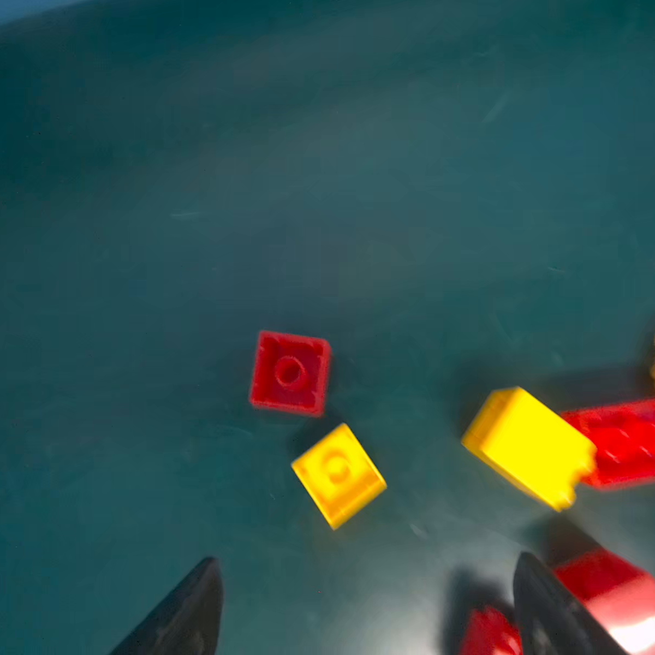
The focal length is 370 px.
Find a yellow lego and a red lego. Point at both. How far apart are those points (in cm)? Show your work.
Yellow lego: pixel (520, 438), depth ≈ 15.9 cm
Red lego: pixel (291, 369), depth ≈ 17.7 cm
Difference in the image plane ≈ 10.6 cm
Depth difference = 17.7 - 15.9 = 1.8 cm
Total distance = sqrt(difference in the image plane^2 + depth difference^2) = sqrt(10.6^2 + 1.8^2) = 10.8 cm
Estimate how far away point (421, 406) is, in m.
0.190
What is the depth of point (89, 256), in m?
0.199
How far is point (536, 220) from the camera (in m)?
0.203
